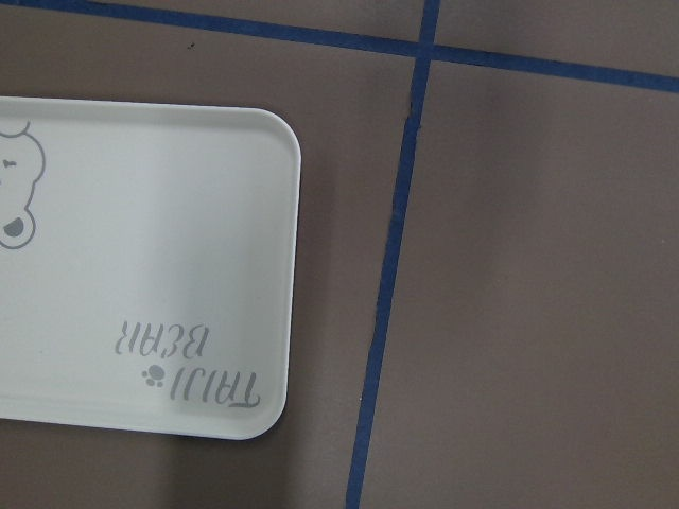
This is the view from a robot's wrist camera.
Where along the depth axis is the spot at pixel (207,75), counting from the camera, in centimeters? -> 33.9 centimeters
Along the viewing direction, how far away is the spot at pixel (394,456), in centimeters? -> 34.1 centimeters
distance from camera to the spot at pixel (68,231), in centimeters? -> 34.5 centimeters
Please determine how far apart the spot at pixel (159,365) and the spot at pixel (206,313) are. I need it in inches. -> 2.0 inches
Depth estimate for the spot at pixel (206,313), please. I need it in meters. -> 0.342 meters
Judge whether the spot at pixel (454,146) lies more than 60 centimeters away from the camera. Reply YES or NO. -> NO
